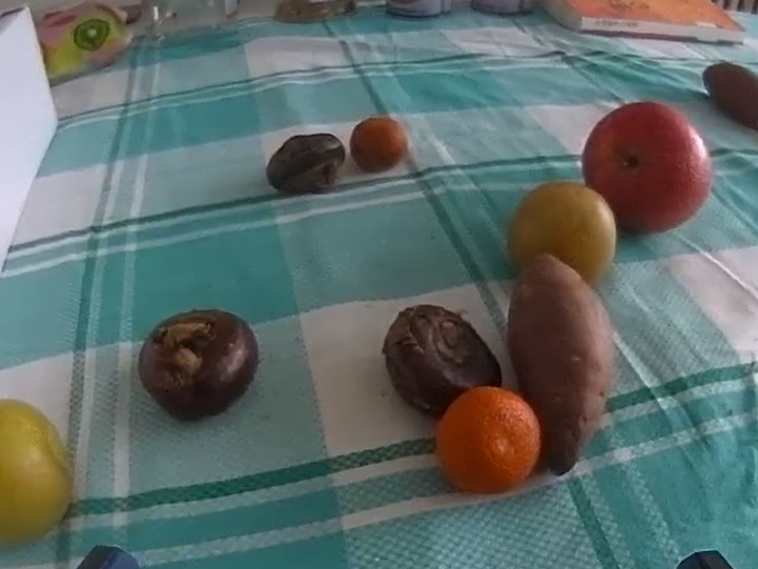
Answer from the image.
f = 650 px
Prompt: If I exchange the positions of the yellow fruit at (3, 468) and the red apple at (647, 164), which way does the red apple at (647, 164) travel in this photo, left or right?
Response: left

Prompt: Viewing this photo on a small screen that starts at the top and scrolls down, which of the dark chestnut at (197, 363) or the red apple at (647, 164) comes into view first?
Response: the red apple

Prompt: If the dark chestnut at (197, 363) swapped spots with whatever lies at the centre of the frame, would the centre item head left or right?
Response: left

Prompt: To switch this shot from landscape to portrait, suppose you rotate it a quarter turn to the right, clockwise. Would the dark chestnut at (197, 363) then sit above or below the red apple at (647, 164)?
Response: above

Prompt: If a vertical line swept across the image from right to left, which would it hit last: the yellow fruit at (3, 468) or the sweet potato at (558, 334)?
Response: the yellow fruit

